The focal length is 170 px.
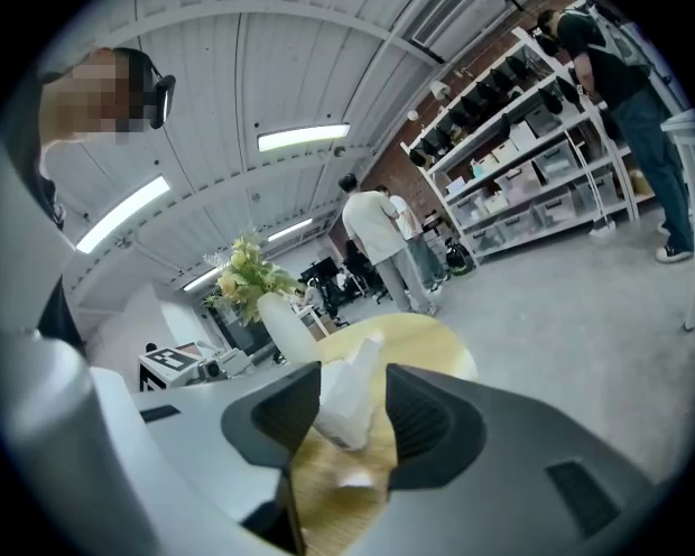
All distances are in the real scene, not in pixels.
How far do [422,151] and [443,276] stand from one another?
72.05 inches

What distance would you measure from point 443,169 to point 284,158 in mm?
2454

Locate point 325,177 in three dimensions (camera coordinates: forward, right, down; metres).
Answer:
(3.427, -0.499, -2.242)

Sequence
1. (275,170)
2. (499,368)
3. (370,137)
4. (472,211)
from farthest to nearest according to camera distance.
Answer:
(370,137)
(275,170)
(472,211)
(499,368)

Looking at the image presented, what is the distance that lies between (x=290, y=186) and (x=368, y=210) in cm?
232.9

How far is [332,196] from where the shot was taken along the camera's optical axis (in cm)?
452.4

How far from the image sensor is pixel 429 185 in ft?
8.41

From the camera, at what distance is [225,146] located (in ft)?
4.79

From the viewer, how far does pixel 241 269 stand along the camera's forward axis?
307mm

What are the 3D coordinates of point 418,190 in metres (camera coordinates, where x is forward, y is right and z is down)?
(2.784, 1.319, -1.653)

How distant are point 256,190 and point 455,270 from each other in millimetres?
3473

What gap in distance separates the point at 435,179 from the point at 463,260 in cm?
121.8

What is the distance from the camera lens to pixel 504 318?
3.186 ft

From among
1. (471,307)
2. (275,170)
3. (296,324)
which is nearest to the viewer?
(296,324)

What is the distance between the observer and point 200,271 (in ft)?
10.64

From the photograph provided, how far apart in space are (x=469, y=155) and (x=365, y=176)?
7.678 feet

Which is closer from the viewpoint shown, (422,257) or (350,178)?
(350,178)

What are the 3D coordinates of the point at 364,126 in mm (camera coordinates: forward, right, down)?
(2422, 291, -2747)

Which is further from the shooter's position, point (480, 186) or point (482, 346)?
point (480, 186)

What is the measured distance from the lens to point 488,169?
52.40 inches

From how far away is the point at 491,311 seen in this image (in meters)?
1.15

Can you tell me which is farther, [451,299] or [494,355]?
[451,299]

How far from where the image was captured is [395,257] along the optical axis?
166.3cm
